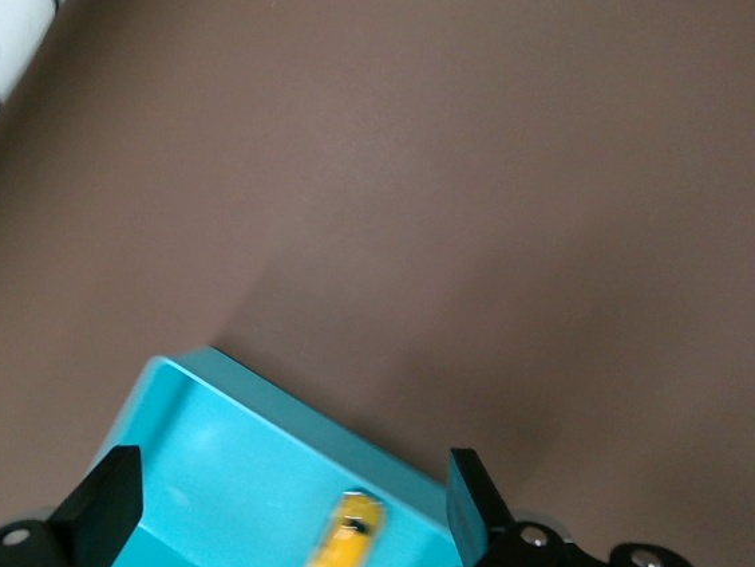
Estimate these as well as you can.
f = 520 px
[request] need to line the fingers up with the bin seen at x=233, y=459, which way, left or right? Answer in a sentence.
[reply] With respect to the fingers, the bin seen at x=233, y=459 is located on the left.
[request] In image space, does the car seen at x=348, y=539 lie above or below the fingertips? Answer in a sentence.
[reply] The car seen at x=348, y=539 appears below the fingertips in the picture.
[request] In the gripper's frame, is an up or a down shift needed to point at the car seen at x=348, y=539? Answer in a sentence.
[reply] For pointing at the car seen at x=348, y=539, the required vertical shift in the gripper frame is down.
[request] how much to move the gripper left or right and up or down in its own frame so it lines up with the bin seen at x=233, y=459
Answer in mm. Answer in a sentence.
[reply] The alignment correction needed for the bin seen at x=233, y=459 in the end effector's frame is 93 mm to the left and 178 mm down.
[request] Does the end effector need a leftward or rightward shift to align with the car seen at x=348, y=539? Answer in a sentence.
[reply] From the hand's current position, the car seen at x=348, y=539 is to the right.
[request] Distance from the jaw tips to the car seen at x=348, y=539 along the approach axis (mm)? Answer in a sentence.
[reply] The gripper's remaining advance to be level with the car seen at x=348, y=539 is 336 mm.
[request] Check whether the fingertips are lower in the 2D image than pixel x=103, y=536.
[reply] No.
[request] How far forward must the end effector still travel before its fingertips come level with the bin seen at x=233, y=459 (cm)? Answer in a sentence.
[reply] Ignoring sideways offset, the bin seen at x=233, y=459 is ahead of the fingertips along the tool axis by 36.9 cm.
